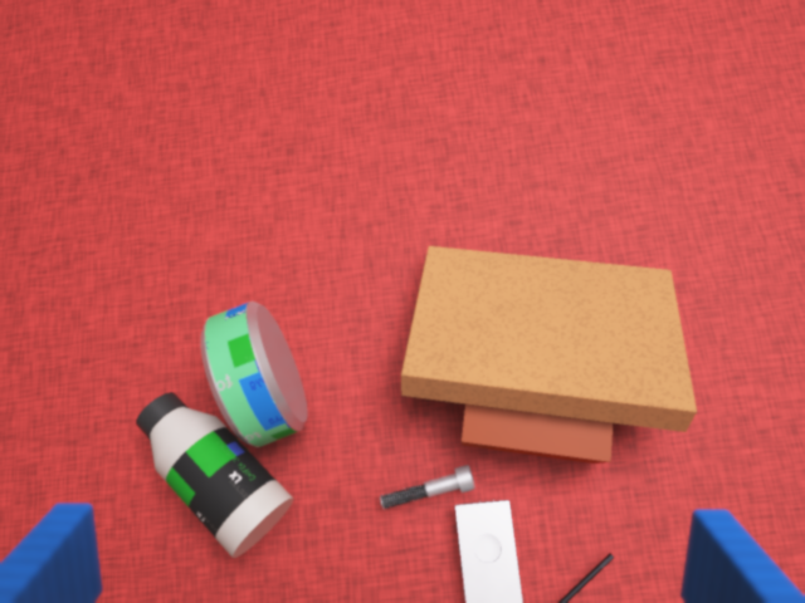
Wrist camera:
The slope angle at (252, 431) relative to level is 61 deg.
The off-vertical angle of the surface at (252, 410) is 49 deg.
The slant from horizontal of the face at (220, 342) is 19 deg.
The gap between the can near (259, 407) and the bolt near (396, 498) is 6.4 centimeters.
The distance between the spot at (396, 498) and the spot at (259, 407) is 10.6 centimeters.
